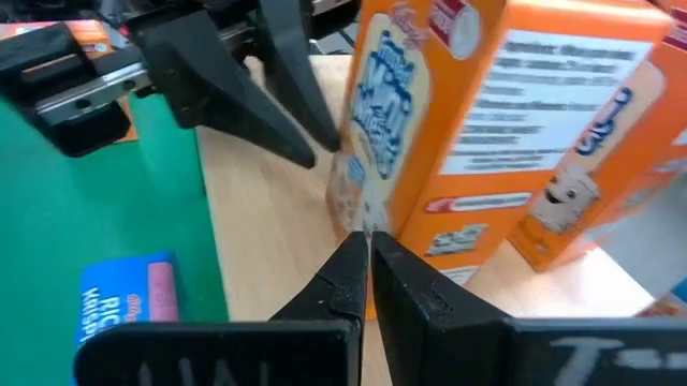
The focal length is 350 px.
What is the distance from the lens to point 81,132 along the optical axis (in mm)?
166

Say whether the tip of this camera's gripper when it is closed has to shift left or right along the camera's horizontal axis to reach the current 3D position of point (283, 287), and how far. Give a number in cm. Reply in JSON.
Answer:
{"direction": "left", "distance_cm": 3.4}

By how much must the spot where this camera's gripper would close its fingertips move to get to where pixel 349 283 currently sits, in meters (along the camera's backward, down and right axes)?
(0.038, 0.000, -0.009)

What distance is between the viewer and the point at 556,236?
160 mm

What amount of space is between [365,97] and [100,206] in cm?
32.3

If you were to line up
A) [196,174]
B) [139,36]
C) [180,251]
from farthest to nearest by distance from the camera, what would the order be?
[196,174], [180,251], [139,36]

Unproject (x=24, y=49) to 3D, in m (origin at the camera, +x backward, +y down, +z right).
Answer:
(-0.125, -0.051, -0.114)

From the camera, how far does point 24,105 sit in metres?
0.13

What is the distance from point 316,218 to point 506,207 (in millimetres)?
92

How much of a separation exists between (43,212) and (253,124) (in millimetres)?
290

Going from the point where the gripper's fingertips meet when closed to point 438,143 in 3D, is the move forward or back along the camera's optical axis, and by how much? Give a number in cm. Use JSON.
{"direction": "back", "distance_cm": 2.3}

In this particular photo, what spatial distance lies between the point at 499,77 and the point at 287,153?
100mm

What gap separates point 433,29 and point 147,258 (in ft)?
0.53

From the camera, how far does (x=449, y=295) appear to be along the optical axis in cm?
6.7

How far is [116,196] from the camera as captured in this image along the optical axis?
13.57 inches

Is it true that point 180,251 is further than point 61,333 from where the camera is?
Yes

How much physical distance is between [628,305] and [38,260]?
0.41m

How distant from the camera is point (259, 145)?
164 mm

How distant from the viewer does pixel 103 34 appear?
1.088 ft

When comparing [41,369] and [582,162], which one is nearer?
[582,162]

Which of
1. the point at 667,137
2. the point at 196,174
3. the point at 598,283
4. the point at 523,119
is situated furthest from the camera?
the point at 196,174

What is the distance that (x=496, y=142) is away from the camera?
0.09 m

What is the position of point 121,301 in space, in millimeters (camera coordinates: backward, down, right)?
(-151, 48, -95)

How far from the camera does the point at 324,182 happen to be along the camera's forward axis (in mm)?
195

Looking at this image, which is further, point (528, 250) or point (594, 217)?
point (528, 250)

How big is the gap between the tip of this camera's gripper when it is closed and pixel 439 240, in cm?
2.2

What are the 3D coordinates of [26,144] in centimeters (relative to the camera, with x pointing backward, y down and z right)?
(-37.6, -5.1, -34.1)
